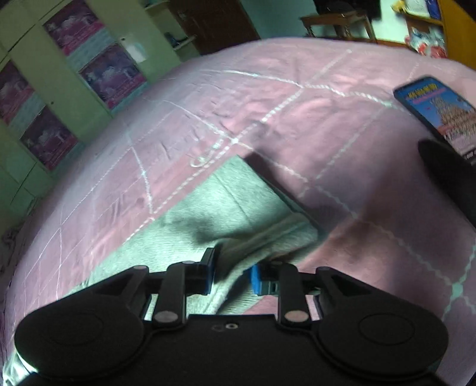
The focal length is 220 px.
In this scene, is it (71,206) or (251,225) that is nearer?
(251,225)

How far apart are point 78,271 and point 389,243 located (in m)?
0.413

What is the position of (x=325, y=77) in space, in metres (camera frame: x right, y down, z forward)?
(0.131, -0.188, 0.270)

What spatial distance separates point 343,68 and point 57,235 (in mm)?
731

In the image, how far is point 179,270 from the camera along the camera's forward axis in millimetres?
89

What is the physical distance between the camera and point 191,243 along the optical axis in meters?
0.171

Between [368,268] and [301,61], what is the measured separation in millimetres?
377

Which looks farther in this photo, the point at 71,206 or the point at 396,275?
the point at 71,206

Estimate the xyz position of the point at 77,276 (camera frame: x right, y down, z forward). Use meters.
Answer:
(-0.261, 0.120, 0.278)

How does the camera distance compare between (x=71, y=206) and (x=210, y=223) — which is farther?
(x=71, y=206)

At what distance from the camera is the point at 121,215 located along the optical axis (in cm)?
30.9

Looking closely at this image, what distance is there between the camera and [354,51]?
286mm

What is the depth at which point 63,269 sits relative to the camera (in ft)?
1.060

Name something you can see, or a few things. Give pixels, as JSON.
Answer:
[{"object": "pants", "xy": [238, 208]}, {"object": "lit screen", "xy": [437, 113]}, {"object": "wooden table", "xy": [336, 21]}]

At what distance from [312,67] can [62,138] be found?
189.6cm

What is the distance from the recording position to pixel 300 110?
24.9cm

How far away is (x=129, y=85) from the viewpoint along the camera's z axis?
1.457 m

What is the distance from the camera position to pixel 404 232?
0.114 m
